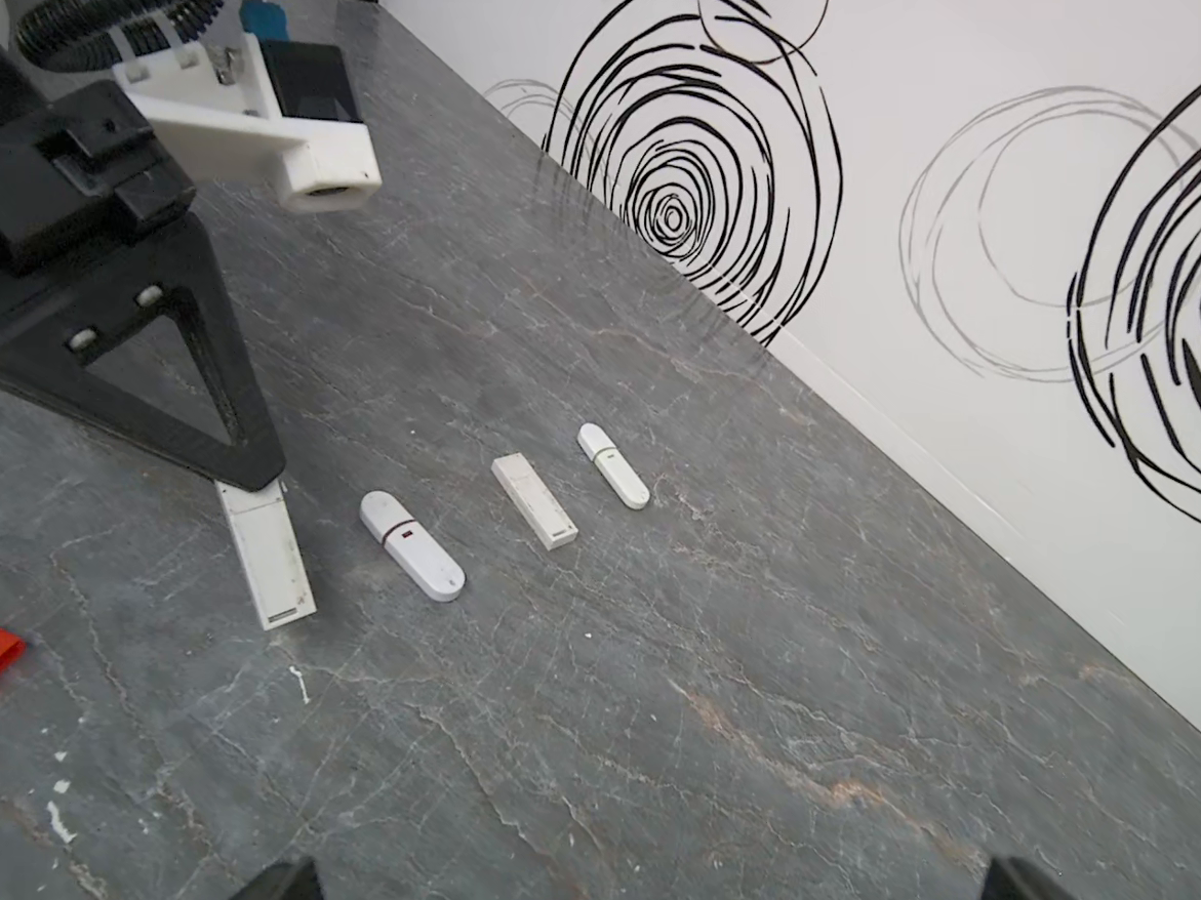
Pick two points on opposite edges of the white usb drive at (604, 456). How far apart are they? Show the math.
Physical span: about 5.9 cm
Opposite edges: (582, 427), (644, 506)
Span in pixels = sqrt((644 - 582)^2 + (506 - 427)^2) = 100 px
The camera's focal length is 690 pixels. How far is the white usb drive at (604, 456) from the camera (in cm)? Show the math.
Distance from the camera = focal length * physical span / span in pixels = 690 * 5.9 / 100 = 40.7 cm
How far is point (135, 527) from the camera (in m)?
0.267
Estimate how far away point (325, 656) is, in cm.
26.8
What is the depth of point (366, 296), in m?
0.414
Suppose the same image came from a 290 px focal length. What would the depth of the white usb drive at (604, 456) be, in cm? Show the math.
Distance from the camera = focal length * physical span / span in pixels = 290 * 5.9 / 100 = 17.1 cm
